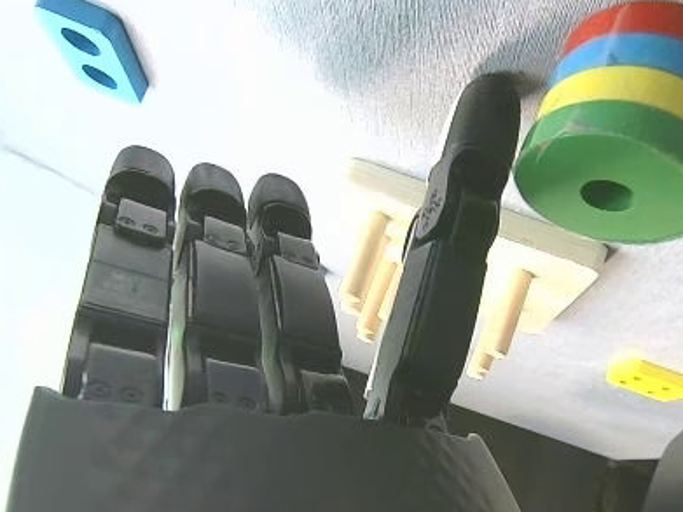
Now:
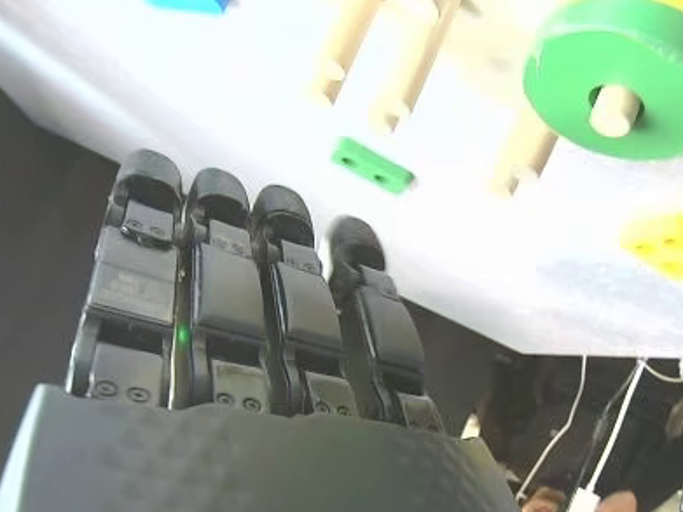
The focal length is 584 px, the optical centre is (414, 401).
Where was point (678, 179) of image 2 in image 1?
[617, 340]
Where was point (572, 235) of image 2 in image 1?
[583, 372]
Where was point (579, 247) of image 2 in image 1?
[593, 380]
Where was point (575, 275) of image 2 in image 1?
[605, 398]
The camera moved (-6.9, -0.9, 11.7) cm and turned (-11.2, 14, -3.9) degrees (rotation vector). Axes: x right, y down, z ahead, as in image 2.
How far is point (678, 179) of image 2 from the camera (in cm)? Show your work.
In image 1: (617, 340)
Lens distortion: small
With the camera's turn undone = (617, 340) rotated by (11.2, -14, 3.9) degrees = (478, 236)
Shift in x = 478 - 678 = -200 px
Pixels from centre = 478 - 414 = 64 px
Depth = (focal length × move right - pixels from centre × move ahead) / shift = (584 × (-6.9) - 64 × 11.7) / (-200) = (-4029.6 - 748.8) / (-200) = -4778.4 / (-200) = 23.9 cm
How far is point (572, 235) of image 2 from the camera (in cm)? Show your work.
In image 1: (583, 372)
Lens distortion: small
With the camera's turn undone = (583, 372) rotated by (11.2, -14, 3.9) degrees = (443, 265)
Shift in x = 443 - 572 = -129 px
Pixels from centre = 443 - 414 = 29 px
Depth = (focal length × move right - pixels from centre × move ahead) / shift = (584 × (-6.9) - 29 × 11.7) / (-129) = (-4029.6 - 339.3) / (-129) = -4368.9 / (-129) = 33.9 cm
